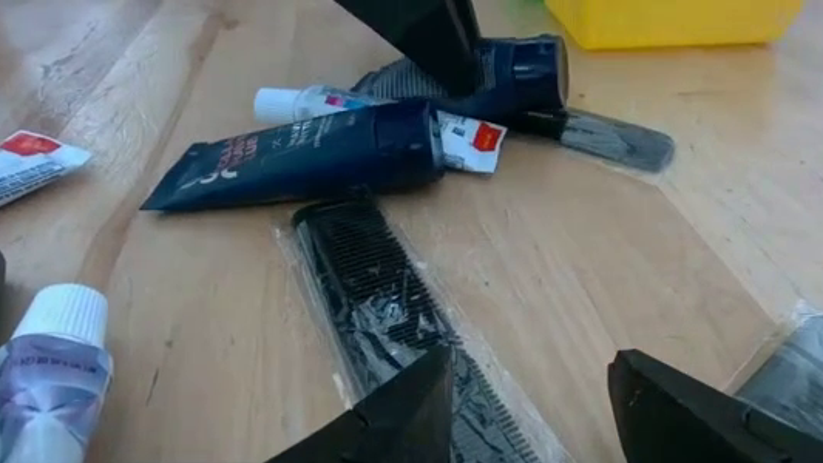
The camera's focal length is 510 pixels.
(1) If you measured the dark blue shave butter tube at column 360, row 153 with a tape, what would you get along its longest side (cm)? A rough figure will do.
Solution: 10
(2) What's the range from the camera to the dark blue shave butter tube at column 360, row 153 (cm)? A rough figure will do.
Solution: 17
